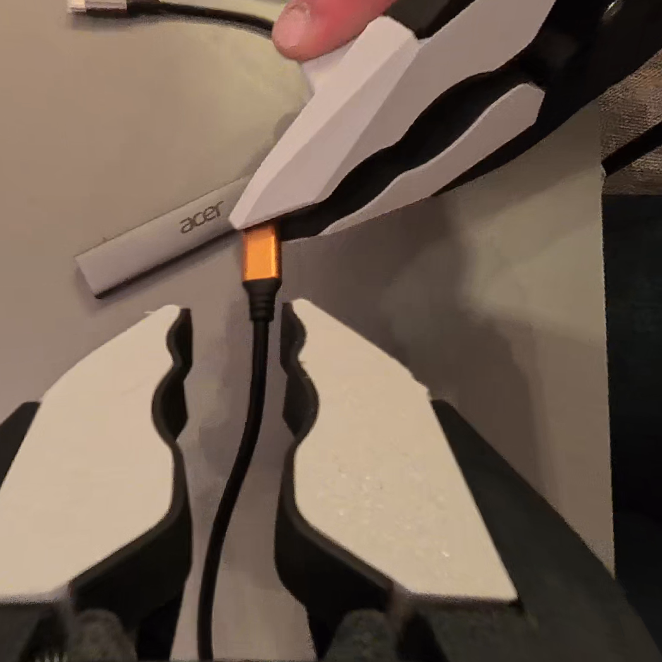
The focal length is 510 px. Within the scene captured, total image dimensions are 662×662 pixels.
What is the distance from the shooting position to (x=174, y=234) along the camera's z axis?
229 millimetres

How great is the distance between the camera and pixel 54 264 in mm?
217

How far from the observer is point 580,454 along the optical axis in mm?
268

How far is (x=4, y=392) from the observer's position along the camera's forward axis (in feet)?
0.661

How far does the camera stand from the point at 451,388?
0.257 m

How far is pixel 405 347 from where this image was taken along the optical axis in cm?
25.5

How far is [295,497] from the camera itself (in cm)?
7.4

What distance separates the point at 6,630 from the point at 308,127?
0.418 feet

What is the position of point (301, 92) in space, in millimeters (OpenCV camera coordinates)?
(-18, -121, 267)

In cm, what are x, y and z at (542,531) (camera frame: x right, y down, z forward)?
(2.8, 2.8, 7.6)

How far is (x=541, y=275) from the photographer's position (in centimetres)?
28.1

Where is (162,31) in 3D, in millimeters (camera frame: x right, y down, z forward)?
(-88, -152, 253)

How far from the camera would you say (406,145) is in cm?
16.5
